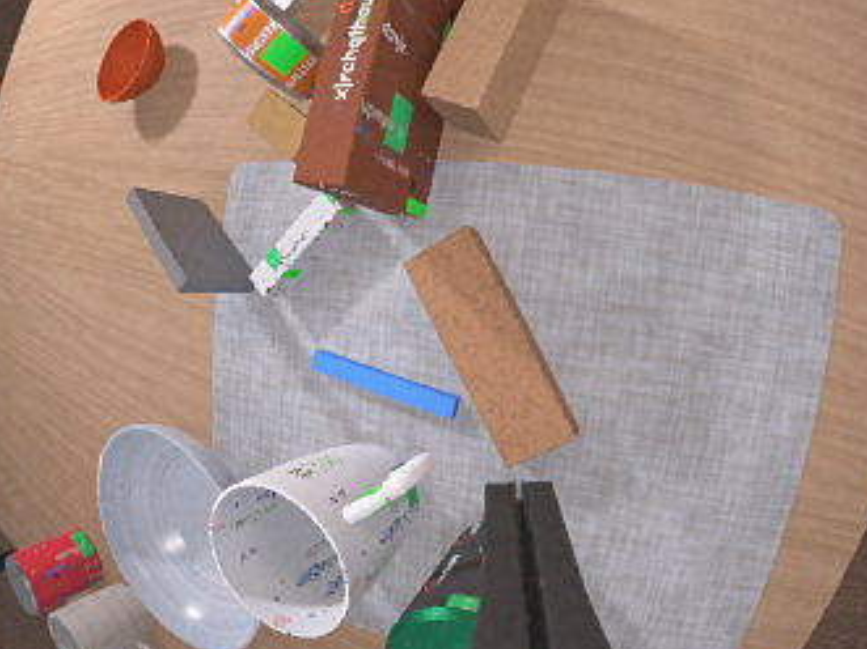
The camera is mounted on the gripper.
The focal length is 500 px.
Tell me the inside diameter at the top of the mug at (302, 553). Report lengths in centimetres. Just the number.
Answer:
8
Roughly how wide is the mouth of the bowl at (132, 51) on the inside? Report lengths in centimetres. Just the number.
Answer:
8
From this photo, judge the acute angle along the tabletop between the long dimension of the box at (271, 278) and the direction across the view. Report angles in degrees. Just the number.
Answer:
41
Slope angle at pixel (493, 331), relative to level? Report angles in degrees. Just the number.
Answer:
0
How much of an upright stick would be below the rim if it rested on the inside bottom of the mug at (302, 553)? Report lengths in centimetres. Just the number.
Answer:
10
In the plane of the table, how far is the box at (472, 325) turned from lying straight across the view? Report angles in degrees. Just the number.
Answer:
62
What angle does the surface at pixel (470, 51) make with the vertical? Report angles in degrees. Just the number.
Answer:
90
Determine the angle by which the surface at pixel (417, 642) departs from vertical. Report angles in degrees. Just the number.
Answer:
90
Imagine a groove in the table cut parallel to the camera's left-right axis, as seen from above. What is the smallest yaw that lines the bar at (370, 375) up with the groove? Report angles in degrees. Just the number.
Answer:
15
